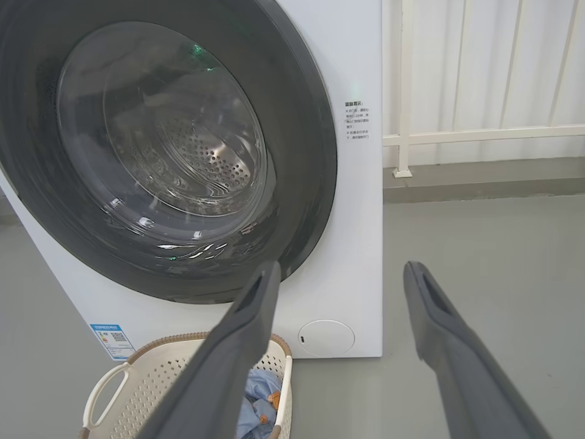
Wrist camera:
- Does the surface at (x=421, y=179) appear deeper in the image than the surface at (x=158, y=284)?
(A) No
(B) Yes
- (B)
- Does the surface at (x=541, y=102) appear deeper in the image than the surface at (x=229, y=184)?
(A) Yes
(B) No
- (A)
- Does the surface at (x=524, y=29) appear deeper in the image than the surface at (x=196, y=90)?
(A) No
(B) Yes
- (B)
